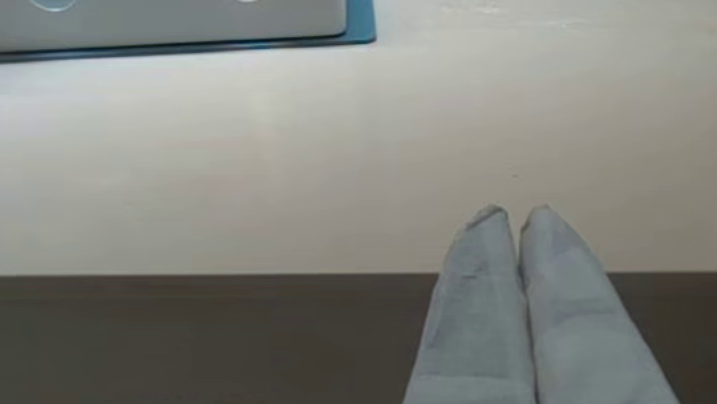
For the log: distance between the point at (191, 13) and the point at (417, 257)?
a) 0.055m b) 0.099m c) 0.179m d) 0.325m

d

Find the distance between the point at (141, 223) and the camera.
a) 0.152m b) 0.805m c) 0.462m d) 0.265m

c

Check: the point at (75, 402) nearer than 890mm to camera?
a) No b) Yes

b

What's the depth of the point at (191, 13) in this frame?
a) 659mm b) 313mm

a

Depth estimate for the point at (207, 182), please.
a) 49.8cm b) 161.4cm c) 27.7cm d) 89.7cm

a

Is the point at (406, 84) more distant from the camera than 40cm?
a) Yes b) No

a

